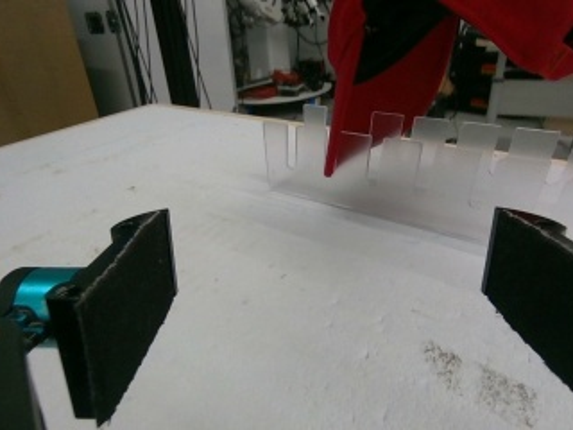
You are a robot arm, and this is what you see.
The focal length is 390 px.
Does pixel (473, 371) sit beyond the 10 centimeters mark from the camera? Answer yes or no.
Yes.

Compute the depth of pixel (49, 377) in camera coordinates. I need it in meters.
Pixel (49, 377) sits about 0.199 meters away.

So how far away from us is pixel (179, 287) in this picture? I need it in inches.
I'd say 10.1 inches.

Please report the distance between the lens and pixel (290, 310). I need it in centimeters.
Looks like 23.1 centimeters.

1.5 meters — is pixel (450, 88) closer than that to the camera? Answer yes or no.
No.

